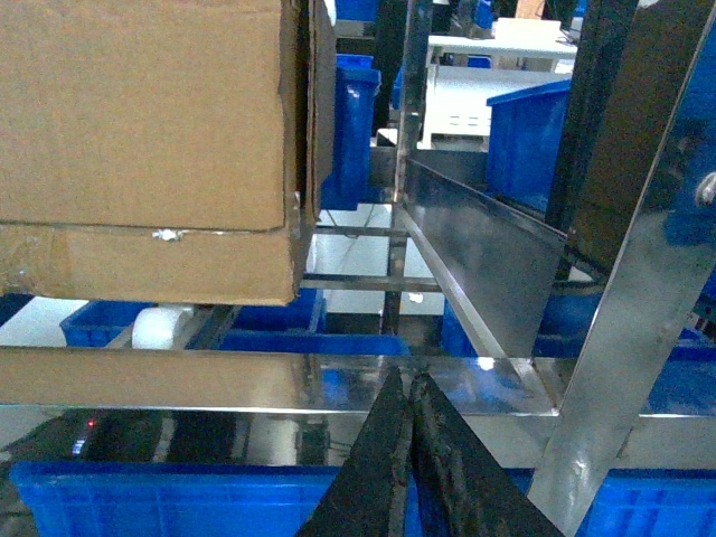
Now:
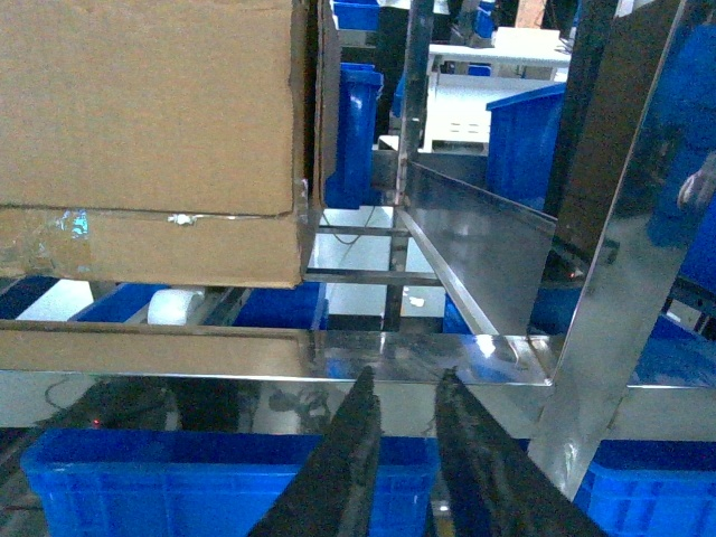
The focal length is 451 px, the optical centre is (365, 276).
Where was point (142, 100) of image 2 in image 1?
[122, 109]
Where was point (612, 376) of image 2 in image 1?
[623, 406]
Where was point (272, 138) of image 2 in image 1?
[261, 149]
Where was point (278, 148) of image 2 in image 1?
[268, 160]
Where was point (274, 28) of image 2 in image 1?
[262, 32]
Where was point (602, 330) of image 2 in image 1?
[613, 359]
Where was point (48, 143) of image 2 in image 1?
[23, 156]
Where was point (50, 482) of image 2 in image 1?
[42, 495]
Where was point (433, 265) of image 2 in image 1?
[433, 270]
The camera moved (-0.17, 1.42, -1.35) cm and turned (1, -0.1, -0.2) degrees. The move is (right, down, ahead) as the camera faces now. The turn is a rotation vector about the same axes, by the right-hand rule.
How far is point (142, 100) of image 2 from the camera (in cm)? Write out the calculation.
Same point in image 1: (122, 109)
Lens distortion: small
Corrected for the turn = (122, 109) rotated by (-1, 0.1, 0.2) degrees = (125, 117)
Disparity in x = 125 − 142 = -17 px
Pixels from centre = 125 − 365 = -240 px
Depth = (focal length × move right − pixels from centre × move ahead) ÷ disparity = (451 × (-0.17) − (-240) × (-1.35)) ÷ (-17) = (-76.67 − 324) ÷ (-17) = -400.67 ÷ (-17) = 23.6 cm
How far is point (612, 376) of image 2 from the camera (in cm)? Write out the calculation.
Same point in image 1: (623, 406)
Lens distortion: small
Corrected for the turn = (623, 406) rotated by (-1, 0.1, 0.2) degrees = (625, 416)
Disparity in y = 416 − 376 = 40 px
Pixels from centre = 416 − 276 = 140 px
Depth = (focal length × move down − pixels from centre × move ahead) ÷ disparity = (451 × 1.42 − 140 × (-1.35)) ÷ 40 = (640.42 − (-189)) ÷ 40 = 829.42 ÷ 40 = 20.7 cm
